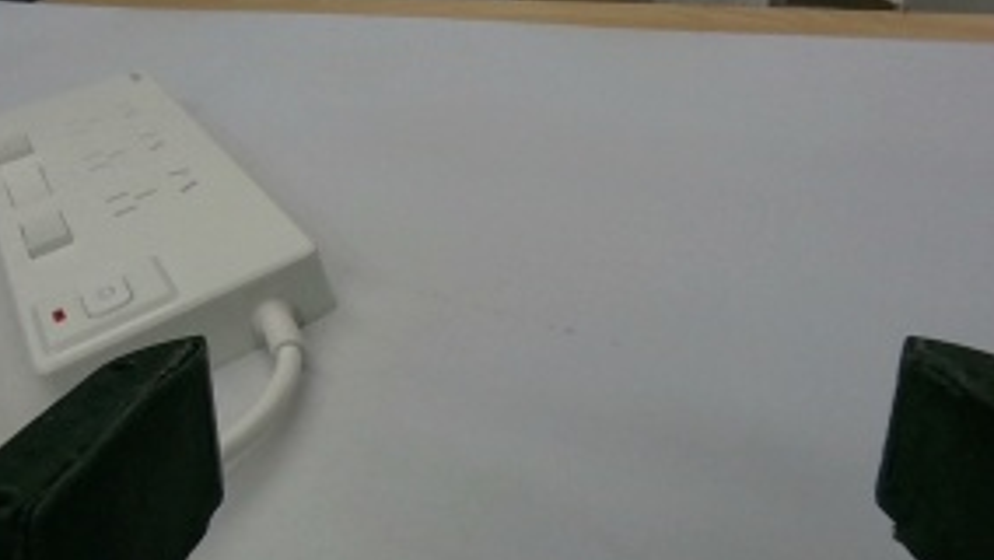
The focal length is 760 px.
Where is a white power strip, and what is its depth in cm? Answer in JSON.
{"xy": [152, 246], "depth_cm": 24.3}
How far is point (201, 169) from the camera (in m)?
0.281
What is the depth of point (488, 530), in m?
0.177
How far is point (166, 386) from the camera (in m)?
0.082
